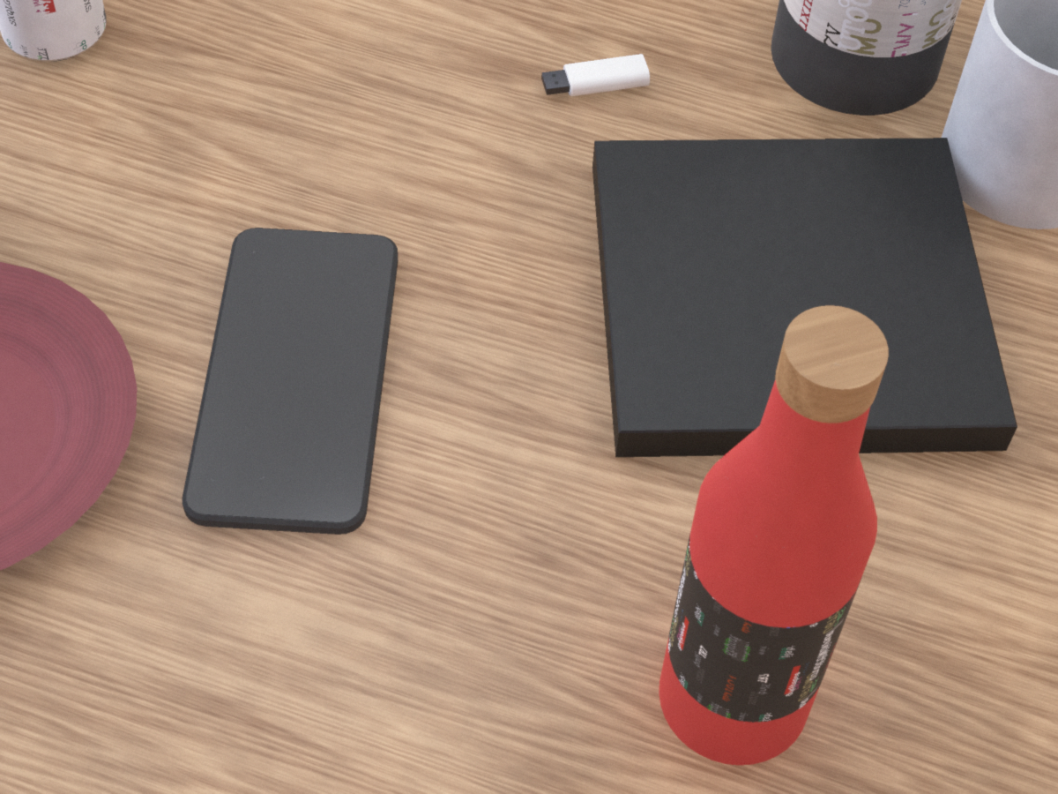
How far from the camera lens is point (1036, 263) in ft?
2.678

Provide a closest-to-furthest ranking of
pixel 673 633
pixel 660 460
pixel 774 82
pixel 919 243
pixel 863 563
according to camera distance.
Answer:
1. pixel 863 563
2. pixel 673 633
3. pixel 660 460
4. pixel 919 243
5. pixel 774 82

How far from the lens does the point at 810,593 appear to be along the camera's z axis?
55.4 centimetres

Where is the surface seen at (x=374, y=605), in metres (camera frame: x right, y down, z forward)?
(-0.063, 0.085, 0.701)

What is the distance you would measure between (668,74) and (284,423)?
0.941 feet

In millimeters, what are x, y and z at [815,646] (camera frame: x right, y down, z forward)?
(99, 86, 591)

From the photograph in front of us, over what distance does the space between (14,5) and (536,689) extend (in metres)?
0.429

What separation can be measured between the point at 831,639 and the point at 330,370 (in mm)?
268

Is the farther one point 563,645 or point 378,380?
point 378,380

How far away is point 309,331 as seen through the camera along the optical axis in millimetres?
770

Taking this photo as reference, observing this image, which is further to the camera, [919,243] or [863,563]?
[919,243]

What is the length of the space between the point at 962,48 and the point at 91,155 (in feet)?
1.473

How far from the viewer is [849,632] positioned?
70.1 cm

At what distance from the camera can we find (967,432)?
740mm

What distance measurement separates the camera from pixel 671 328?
2.499 ft

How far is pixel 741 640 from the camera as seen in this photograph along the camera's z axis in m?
0.585

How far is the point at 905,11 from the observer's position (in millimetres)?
812

